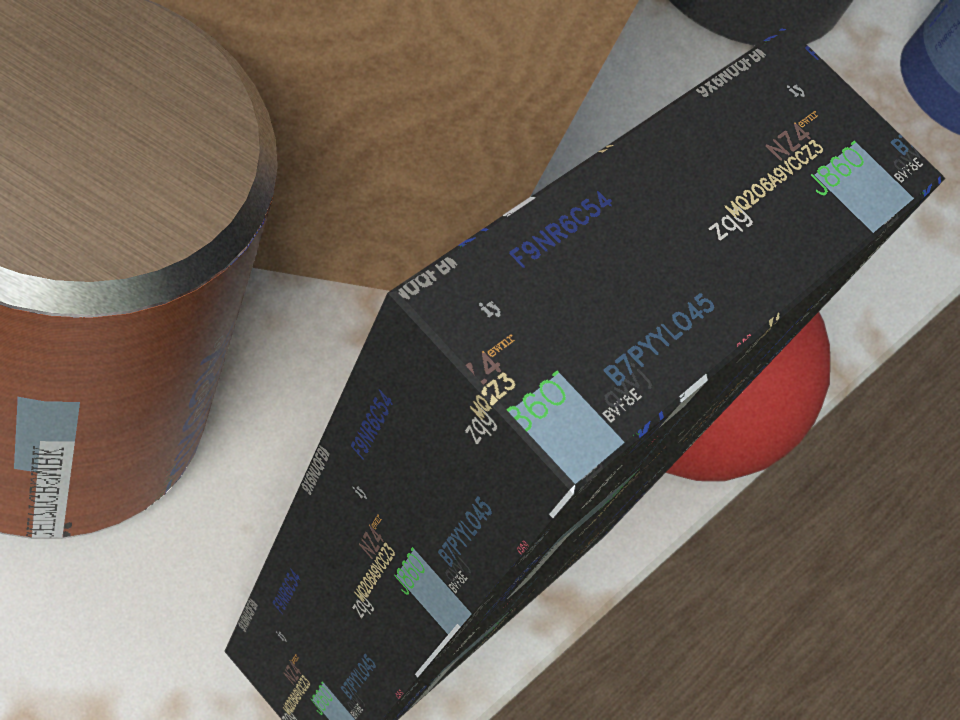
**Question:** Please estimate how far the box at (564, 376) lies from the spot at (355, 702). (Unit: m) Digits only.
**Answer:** 0.118

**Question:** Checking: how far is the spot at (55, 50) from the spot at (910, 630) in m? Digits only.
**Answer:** 1.297

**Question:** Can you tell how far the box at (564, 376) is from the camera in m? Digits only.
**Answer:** 0.203

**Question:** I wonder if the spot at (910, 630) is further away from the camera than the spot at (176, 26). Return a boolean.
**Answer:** True

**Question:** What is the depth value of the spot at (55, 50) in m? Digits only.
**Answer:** 0.268

